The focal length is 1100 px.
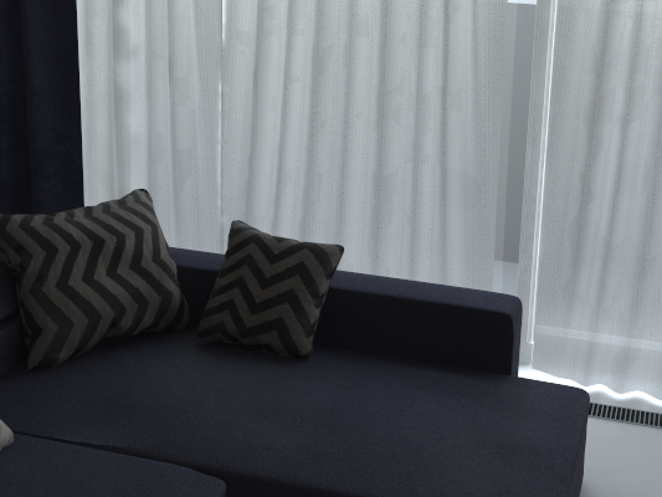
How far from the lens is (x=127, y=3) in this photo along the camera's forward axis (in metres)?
4.30

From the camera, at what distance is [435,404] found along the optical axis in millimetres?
3293

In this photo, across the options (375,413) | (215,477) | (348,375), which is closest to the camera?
(215,477)

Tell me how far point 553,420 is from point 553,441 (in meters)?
0.13

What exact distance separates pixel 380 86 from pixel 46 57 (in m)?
1.39

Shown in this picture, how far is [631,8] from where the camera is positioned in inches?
145

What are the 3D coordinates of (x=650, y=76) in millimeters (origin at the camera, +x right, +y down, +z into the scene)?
(1115, -596, 3737)

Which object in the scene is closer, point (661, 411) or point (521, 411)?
point (521, 411)

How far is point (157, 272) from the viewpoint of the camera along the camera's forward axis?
144 inches

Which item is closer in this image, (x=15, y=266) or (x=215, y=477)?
(x=215, y=477)

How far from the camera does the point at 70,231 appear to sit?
3543mm

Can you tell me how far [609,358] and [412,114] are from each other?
45.6 inches

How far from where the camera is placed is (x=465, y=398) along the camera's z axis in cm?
334

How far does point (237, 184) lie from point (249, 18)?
0.67 meters

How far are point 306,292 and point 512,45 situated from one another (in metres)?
1.23

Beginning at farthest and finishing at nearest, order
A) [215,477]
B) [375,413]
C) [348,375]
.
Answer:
[348,375] > [375,413] > [215,477]

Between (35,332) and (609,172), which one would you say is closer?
(35,332)

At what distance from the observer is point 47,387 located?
3.36 meters

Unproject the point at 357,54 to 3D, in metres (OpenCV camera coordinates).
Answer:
(0.10, -0.73, 4.07)

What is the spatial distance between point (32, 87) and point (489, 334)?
7.04ft

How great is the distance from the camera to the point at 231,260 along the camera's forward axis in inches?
145

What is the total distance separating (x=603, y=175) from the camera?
388 cm

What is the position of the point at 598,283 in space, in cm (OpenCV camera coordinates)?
(97, 13, 398)
